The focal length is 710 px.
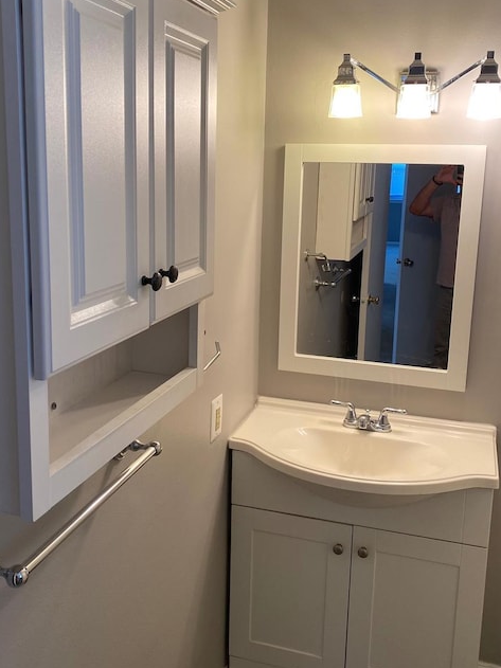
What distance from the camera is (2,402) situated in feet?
2.97

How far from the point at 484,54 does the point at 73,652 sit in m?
1.87

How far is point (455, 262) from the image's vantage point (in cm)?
218

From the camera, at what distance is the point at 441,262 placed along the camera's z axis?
2.19m

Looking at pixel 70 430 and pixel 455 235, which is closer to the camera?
pixel 70 430

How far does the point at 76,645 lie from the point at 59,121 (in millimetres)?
1019

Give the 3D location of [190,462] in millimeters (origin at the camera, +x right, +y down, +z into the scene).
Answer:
(-159, 335, 1887)

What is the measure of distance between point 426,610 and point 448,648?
0.12 m

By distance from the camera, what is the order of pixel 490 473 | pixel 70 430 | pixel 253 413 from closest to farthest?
pixel 70 430 < pixel 490 473 < pixel 253 413

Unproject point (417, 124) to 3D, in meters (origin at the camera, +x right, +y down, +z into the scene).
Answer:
(0.51, -0.64, 2.14)

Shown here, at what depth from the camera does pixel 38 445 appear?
920mm

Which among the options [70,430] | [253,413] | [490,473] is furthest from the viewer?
[253,413]

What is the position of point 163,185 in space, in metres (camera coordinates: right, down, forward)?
(-0.14, -0.25, 1.16)

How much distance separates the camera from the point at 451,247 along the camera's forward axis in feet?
7.13

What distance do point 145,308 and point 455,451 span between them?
52.2 inches

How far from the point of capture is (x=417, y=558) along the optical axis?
6.85ft

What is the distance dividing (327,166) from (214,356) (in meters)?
0.81

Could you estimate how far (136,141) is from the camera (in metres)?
1.05

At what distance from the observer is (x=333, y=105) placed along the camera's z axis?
2063 mm

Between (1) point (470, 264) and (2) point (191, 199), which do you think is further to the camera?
(1) point (470, 264)

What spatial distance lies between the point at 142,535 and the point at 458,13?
1681 millimetres

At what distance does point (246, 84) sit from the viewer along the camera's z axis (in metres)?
2.05

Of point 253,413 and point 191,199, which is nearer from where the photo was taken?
point 191,199
